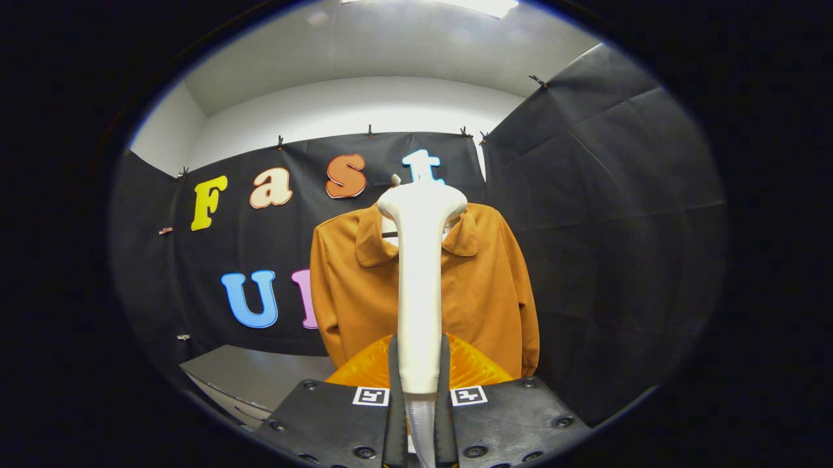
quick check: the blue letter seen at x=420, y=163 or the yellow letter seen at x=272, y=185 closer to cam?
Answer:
The yellow letter.
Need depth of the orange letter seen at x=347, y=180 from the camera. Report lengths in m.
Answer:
0.964 m.
